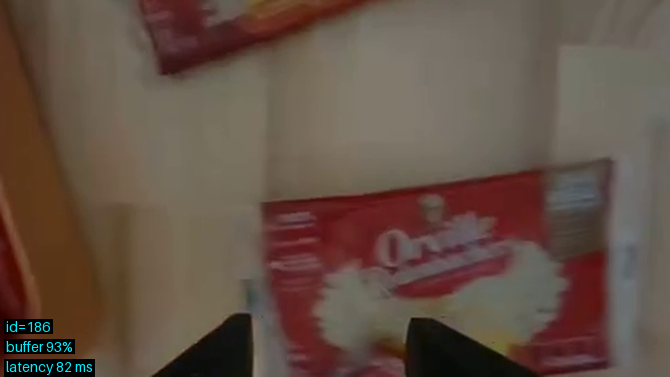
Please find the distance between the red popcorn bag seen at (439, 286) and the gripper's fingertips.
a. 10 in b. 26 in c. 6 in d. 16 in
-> c
